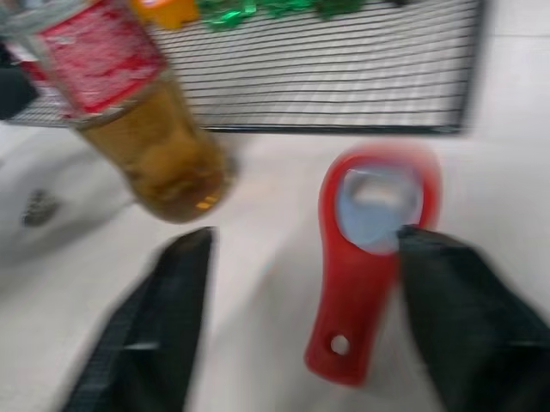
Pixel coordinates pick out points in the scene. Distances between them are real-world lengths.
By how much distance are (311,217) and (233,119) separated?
115mm

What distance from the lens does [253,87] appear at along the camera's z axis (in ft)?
0.86

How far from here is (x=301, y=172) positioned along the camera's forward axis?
7.27 inches

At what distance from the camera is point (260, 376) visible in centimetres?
11.8

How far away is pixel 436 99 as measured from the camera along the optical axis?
0.618 feet

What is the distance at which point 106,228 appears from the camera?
21.1 centimetres

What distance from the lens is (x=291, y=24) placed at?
1.037ft

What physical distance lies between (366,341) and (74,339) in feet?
0.44

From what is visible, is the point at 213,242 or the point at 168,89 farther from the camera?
the point at 168,89

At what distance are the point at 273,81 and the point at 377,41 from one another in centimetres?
8.3

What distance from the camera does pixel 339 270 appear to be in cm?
13.3

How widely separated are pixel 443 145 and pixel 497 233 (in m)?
0.06

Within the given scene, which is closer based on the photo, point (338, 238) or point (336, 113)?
point (338, 238)

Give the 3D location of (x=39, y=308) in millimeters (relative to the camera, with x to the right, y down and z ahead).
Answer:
(-127, 57, 182)

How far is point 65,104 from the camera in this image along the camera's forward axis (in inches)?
5.39

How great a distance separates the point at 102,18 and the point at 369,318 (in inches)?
5.72

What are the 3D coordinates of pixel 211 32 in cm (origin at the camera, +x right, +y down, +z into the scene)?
(-6.5, -19.0, 36.8)

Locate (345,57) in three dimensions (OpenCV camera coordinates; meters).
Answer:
(0.055, -0.110, 0.251)

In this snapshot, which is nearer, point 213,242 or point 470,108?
point 213,242

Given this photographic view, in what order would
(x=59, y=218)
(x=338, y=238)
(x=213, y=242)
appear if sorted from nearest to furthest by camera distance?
(x=213, y=242) < (x=338, y=238) < (x=59, y=218)

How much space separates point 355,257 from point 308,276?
0.02m

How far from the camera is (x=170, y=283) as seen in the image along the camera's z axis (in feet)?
0.23

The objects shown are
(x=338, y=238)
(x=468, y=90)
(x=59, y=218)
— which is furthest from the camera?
(x=59, y=218)
